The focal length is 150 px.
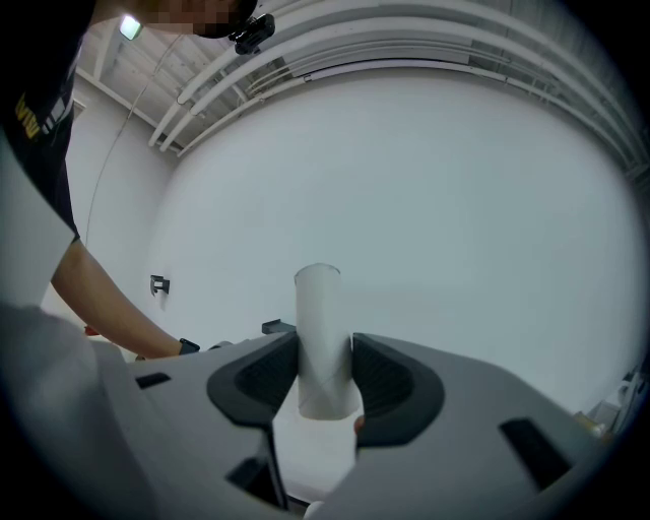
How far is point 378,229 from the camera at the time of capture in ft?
1.314

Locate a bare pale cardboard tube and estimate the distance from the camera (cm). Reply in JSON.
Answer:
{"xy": [319, 326], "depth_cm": 10.2}

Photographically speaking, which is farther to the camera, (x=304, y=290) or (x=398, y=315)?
(x=398, y=315)

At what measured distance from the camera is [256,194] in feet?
1.918

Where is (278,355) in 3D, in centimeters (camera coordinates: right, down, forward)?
(-2.9, 6.1, 8.2)

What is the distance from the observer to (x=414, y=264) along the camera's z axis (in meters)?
0.353

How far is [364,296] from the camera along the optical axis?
14.88 inches

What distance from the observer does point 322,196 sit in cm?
47.8

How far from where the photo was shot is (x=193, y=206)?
30.97 inches

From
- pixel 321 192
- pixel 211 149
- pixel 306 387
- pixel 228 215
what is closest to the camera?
pixel 306 387

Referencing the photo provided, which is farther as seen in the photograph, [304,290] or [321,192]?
[321,192]

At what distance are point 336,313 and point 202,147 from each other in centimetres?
190.3

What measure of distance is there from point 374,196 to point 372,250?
0.541ft

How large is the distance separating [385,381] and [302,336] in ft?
0.207

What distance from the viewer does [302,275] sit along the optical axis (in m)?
0.120

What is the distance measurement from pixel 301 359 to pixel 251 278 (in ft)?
1.548

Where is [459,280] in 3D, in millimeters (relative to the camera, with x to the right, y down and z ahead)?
(332, 60, 308)

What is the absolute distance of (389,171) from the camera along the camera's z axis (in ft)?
1.389
